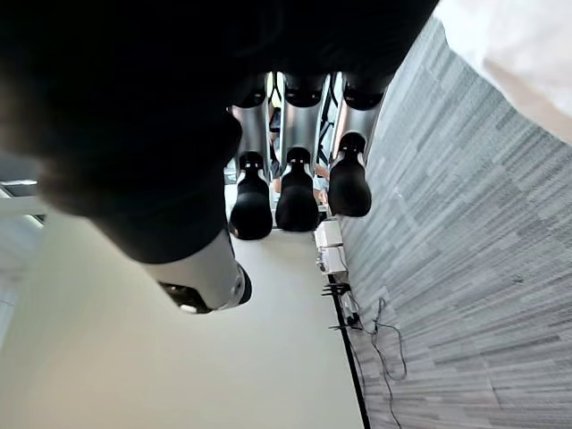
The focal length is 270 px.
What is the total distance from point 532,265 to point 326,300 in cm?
160.4

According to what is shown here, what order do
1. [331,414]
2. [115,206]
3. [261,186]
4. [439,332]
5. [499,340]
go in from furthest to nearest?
[331,414], [439,332], [499,340], [261,186], [115,206]

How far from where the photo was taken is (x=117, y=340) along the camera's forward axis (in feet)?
6.18

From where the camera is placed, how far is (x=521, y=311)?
838 millimetres

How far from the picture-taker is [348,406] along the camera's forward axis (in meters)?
1.94

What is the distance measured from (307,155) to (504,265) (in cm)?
105.2

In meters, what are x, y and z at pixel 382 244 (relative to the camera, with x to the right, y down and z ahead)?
(0.644, 0.122, 1.683)

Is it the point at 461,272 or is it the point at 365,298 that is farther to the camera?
the point at 365,298

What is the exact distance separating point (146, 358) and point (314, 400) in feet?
3.98

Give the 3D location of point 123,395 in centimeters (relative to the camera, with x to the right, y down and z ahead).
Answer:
(-100.9, 111.1, 174.6)

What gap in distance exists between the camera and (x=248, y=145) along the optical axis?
0.445 feet

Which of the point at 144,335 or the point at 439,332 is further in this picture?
the point at 144,335

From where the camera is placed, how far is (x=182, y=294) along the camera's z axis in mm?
116

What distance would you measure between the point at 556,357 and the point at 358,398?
152.8cm

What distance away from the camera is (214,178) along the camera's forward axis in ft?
0.24

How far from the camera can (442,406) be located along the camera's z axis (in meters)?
1.23

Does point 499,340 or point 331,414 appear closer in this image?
point 499,340

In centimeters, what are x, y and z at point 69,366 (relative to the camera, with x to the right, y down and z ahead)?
(-139.1, 94.3, 177.3)

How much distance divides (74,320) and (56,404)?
0.52 metres

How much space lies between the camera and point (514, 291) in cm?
85.7

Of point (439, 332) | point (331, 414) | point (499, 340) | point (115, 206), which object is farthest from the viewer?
point (331, 414)

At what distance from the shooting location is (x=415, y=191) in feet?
4.34

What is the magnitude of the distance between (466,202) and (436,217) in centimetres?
18.3
